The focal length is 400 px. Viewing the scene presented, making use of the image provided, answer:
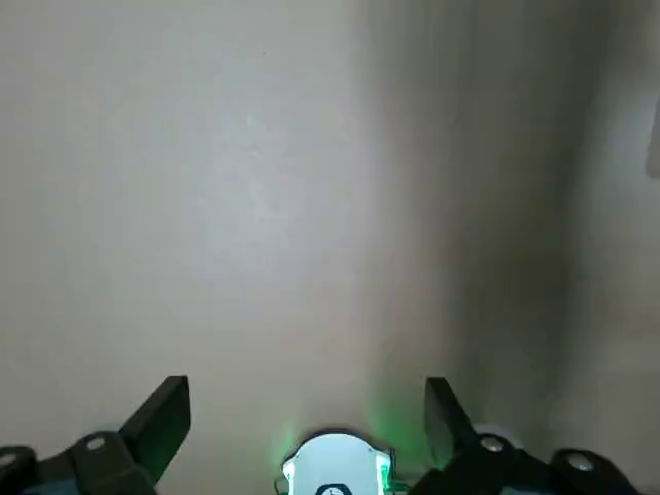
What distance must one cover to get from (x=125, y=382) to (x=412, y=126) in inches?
22.90

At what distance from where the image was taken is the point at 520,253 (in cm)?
54.7

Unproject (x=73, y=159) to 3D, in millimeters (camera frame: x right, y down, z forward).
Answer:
(-320, -110, 499)

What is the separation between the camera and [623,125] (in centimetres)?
48.1

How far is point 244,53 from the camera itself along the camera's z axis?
1.485ft

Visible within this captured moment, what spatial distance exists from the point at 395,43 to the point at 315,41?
0.291 ft

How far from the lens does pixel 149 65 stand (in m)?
0.458

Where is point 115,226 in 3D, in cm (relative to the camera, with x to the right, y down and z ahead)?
(-28.7, -2.8, 53.4)

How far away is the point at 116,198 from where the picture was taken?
0.519 meters

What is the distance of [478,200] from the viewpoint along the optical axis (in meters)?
0.518

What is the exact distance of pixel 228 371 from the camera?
626mm

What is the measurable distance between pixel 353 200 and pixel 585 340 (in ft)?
1.374

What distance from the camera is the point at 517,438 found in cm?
68.0

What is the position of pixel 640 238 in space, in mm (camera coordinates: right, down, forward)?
(421, -13, 537)

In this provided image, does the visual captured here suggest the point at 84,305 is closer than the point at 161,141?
No

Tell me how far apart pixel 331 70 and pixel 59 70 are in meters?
0.312

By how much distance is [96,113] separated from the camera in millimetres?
478

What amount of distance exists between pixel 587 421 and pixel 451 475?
75.5 centimetres

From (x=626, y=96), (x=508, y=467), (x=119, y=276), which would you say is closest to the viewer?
(x=508, y=467)

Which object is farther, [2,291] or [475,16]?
[2,291]

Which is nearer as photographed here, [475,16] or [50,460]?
[50,460]

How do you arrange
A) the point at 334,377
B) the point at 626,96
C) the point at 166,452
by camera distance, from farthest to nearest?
the point at 334,377 → the point at 626,96 → the point at 166,452

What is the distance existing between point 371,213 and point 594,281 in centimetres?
33.7
